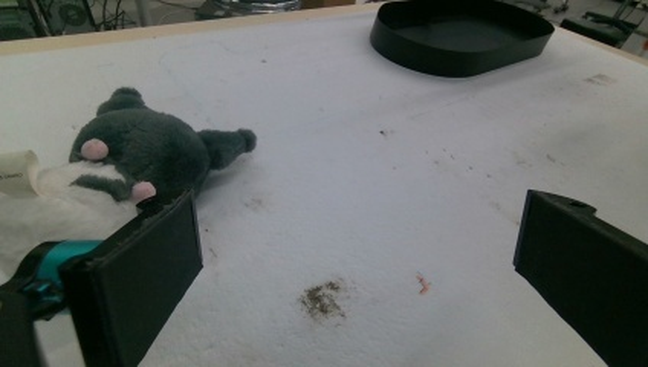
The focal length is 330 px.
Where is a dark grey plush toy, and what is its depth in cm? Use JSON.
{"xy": [136, 138], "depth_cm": 15.9}
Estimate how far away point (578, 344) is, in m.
0.168
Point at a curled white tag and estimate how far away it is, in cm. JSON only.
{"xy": [19, 164], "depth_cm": 11.9}
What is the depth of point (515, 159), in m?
0.277
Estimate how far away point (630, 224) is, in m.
0.238
